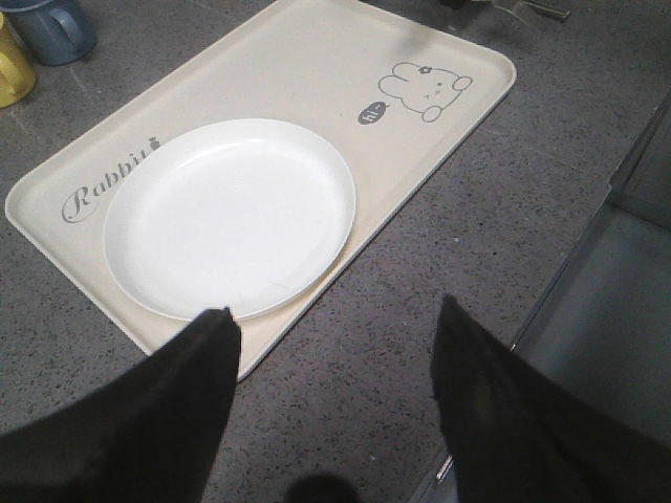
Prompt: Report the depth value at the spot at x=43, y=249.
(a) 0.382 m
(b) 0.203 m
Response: (a) 0.382 m

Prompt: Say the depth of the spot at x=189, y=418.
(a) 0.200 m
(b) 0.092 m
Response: (b) 0.092 m

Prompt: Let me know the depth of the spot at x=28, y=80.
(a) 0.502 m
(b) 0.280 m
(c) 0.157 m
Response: (a) 0.502 m

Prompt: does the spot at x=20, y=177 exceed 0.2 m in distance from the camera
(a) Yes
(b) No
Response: (a) Yes

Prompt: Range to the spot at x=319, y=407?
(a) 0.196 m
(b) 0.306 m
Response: (b) 0.306 m

